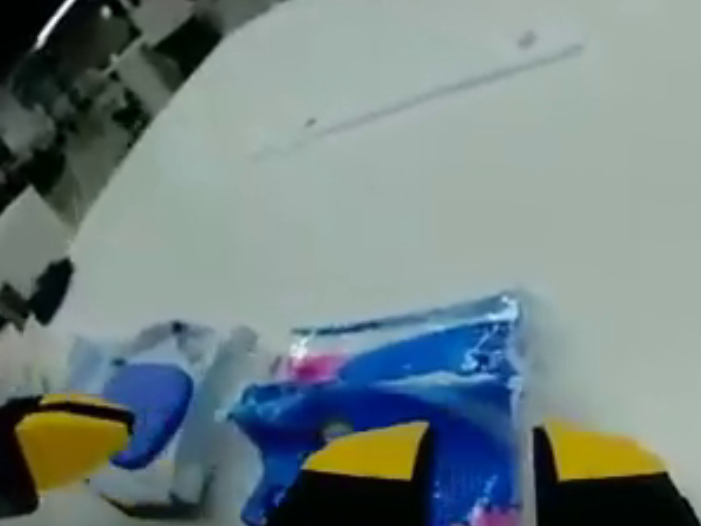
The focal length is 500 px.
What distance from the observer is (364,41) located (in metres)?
0.72

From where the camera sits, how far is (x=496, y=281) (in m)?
0.28

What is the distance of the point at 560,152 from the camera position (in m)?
0.32

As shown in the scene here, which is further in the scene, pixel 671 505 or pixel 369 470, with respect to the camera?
pixel 369 470

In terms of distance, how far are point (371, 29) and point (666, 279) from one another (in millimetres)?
672

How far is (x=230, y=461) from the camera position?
284 mm

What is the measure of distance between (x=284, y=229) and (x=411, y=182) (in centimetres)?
12.3

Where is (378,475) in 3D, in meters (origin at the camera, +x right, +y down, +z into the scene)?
(0.003, 0.038, 0.084)

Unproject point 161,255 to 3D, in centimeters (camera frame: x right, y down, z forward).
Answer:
(-21.8, -0.2, 54.7)

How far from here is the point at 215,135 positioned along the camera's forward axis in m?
0.75

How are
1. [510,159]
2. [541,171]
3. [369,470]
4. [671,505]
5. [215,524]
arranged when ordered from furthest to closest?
1. [510,159]
2. [541,171]
3. [215,524]
4. [369,470]
5. [671,505]

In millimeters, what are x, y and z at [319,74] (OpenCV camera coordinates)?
(-53, -276, 706)

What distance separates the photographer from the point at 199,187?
2.058 feet

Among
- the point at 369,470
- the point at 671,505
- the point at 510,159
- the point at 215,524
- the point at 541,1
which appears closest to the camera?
the point at 671,505

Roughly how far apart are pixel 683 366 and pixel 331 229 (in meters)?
0.28

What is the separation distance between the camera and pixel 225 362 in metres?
0.33

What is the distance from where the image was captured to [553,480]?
8.2 centimetres

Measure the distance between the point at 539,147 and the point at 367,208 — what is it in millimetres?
143

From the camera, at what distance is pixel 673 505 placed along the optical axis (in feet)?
0.21

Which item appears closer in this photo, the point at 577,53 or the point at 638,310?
the point at 638,310

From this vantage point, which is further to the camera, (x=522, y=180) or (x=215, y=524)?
(x=522, y=180)

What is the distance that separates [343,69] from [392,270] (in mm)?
427

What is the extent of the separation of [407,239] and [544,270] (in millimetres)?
109
